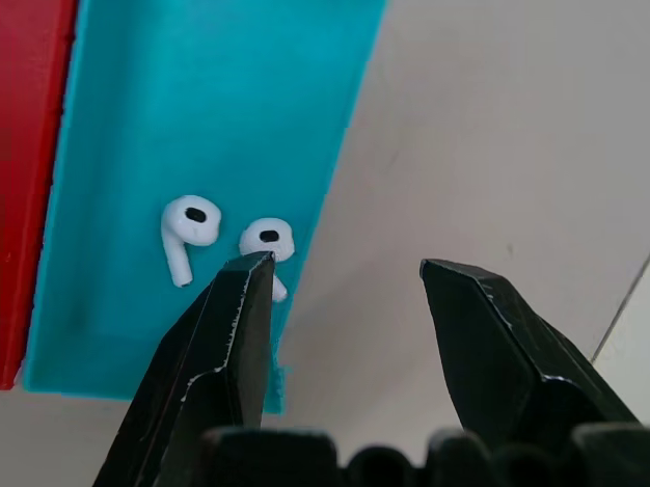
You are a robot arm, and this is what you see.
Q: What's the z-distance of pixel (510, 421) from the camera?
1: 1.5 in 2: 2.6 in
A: 2
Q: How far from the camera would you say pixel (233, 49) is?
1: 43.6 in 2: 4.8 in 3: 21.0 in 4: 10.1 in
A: 2
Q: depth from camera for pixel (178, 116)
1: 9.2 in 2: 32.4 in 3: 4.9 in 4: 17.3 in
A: 3
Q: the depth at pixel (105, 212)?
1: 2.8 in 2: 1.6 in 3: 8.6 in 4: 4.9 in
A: 4
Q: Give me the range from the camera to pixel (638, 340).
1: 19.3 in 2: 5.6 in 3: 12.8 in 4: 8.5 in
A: 4
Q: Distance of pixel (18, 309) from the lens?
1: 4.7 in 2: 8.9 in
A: 1
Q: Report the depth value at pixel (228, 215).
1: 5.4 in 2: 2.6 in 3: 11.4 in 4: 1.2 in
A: 1
